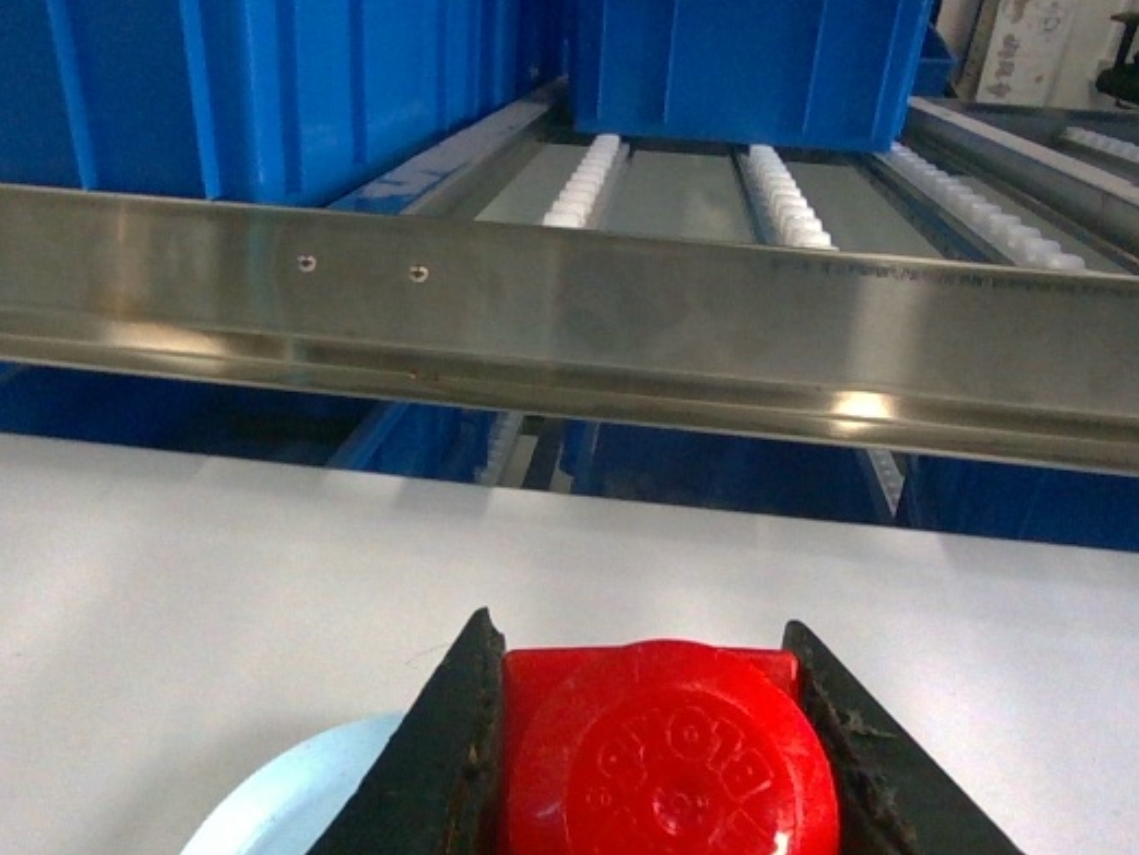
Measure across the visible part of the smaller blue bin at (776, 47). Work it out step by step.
True size ≈ 33.1 cm
Edge pixels: (571, 36), (918, 55)
Size in pixels = sqrt((918 - 571)^2 + (55 - 36)^2) = 348 px
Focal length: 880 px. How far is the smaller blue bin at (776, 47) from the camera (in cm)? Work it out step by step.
Distance = focal length * true size / size in pixels = 880 * 33.1 / 348 = 83.7 cm
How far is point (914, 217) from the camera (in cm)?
73.5
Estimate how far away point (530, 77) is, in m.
1.005
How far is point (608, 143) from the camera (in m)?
0.830
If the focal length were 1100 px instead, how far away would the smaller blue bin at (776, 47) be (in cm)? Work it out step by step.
Distance = focal length * true size / size in pixels = 1100 * 33.1 / 348 = 104.6 cm
